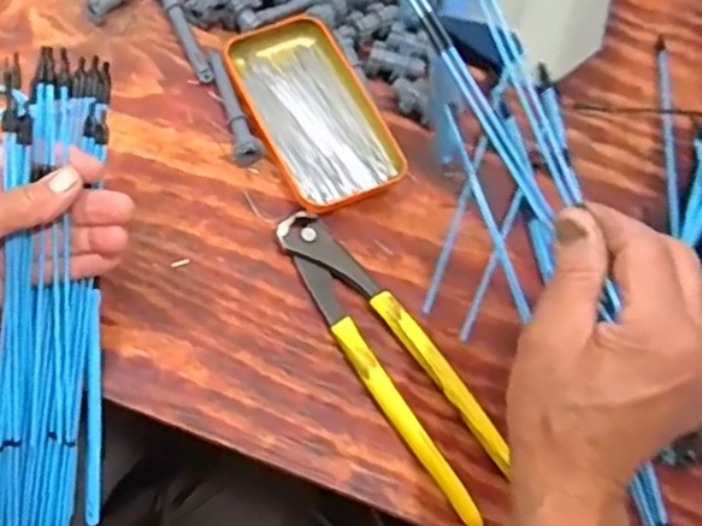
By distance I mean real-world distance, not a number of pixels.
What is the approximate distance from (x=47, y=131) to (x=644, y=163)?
0.41 meters

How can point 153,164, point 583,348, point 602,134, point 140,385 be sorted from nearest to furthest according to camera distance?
point 583,348, point 140,385, point 153,164, point 602,134

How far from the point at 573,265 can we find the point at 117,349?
253 millimetres

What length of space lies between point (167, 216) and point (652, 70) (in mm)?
371

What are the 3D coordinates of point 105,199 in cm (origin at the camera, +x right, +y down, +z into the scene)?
(-13.0, -3.4, 38.6)

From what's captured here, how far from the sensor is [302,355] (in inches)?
18.61

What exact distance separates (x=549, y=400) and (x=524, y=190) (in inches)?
8.69

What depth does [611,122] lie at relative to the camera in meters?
0.60

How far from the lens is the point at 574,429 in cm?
35.4

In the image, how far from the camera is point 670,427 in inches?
14.52

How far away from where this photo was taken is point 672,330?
34.8 centimetres

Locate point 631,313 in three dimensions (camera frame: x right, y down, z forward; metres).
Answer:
(0.111, 0.021, 0.358)

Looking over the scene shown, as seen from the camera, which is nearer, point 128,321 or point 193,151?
point 128,321

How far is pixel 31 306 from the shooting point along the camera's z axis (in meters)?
0.40

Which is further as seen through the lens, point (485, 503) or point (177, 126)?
point (177, 126)

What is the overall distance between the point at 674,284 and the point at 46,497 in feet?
1.11

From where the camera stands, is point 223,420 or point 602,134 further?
point 602,134

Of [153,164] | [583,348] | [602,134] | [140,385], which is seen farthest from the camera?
[602,134]

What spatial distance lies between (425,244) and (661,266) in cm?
17.8

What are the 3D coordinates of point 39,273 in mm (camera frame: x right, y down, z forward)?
(-173, 6, 399)

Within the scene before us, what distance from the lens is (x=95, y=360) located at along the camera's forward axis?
1.407ft

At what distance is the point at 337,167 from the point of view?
20.97 inches

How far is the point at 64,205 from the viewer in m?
0.37
